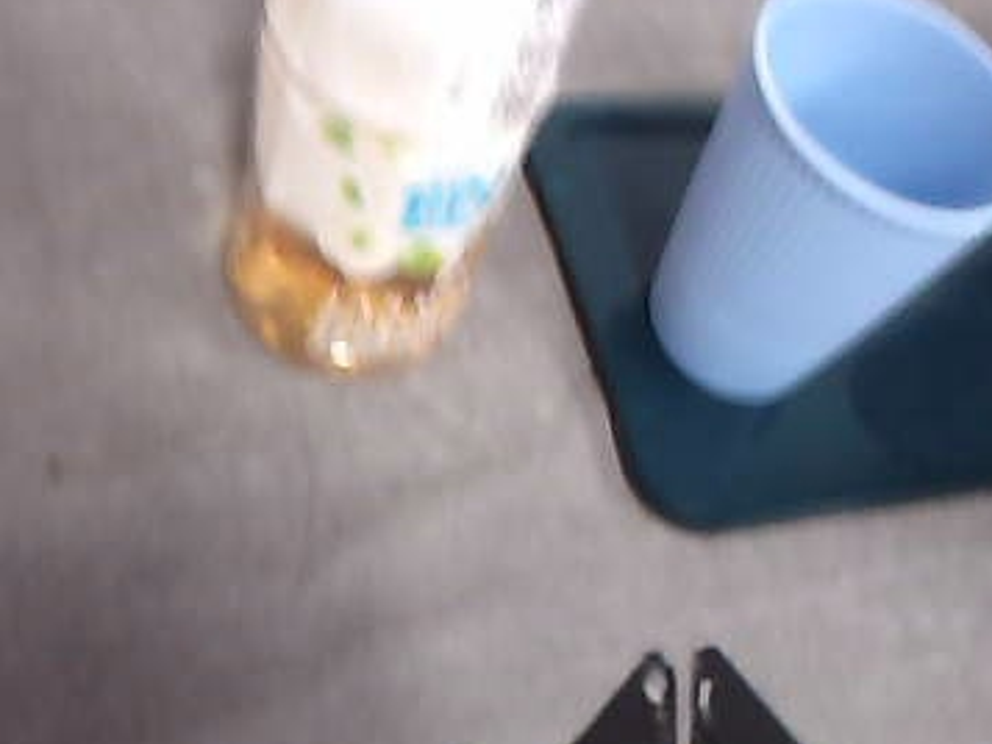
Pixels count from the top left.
Does the jasmine bottle lie closer than 0.07 m to the tips of the claw? Write 1 for yes and 0 for no.
0

